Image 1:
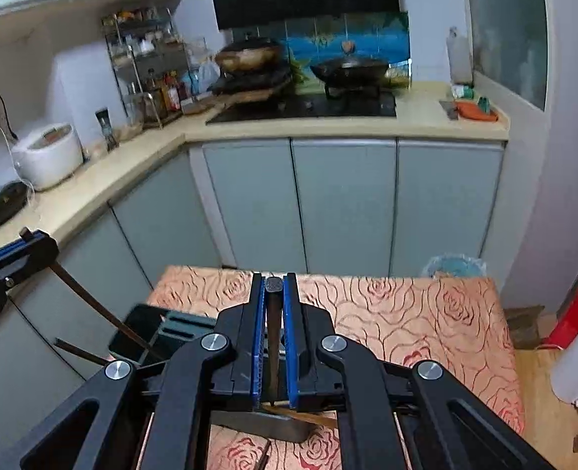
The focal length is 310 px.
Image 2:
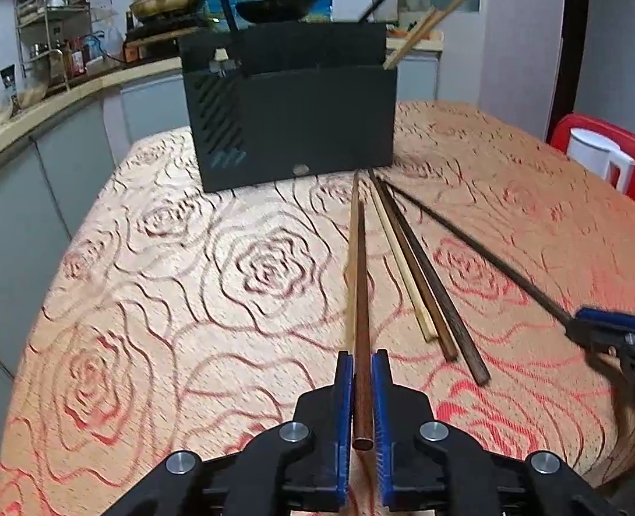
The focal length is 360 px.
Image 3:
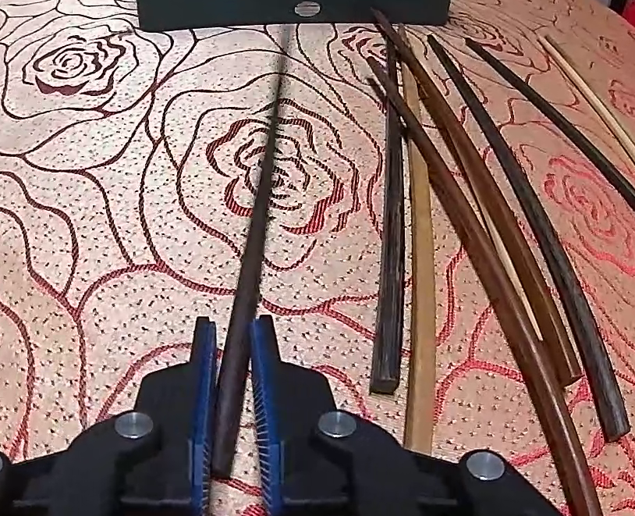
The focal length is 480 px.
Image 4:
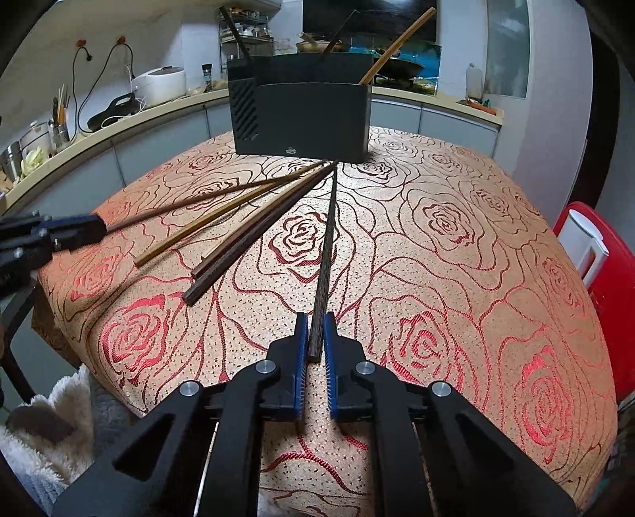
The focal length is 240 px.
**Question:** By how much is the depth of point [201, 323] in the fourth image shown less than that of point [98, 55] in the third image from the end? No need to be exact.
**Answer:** 1.02 metres.

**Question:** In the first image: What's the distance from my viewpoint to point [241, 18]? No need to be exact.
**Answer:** Around 1.15 metres.

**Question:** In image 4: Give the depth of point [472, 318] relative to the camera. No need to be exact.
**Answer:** Around 0.13 metres.

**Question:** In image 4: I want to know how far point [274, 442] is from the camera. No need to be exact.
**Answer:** Around 0.08 metres.

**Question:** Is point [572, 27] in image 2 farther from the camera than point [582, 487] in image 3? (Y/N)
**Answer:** Y.

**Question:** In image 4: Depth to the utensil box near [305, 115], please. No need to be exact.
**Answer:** Around 0.29 metres.

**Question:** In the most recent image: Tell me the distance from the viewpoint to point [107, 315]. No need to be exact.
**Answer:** Around 0.13 metres.

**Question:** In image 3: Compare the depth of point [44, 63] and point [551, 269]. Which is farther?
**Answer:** Point [44, 63].

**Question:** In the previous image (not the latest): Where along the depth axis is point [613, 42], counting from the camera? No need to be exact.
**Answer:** Around 0.35 metres.

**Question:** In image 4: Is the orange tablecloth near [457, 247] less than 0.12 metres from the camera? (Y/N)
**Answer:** N.

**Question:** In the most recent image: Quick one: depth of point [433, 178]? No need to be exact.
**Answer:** Around 0.30 metres.

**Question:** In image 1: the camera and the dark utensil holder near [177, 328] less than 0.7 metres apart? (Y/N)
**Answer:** Y.

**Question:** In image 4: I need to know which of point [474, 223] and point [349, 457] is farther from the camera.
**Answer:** Point [474, 223].

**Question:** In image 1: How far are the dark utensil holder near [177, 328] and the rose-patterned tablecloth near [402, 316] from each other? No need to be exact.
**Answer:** Around 0.34 metres.

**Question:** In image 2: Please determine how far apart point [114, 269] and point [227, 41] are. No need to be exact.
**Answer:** Around 0.22 metres.

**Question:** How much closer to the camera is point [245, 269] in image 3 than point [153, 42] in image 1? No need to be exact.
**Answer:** 1.00 metres.

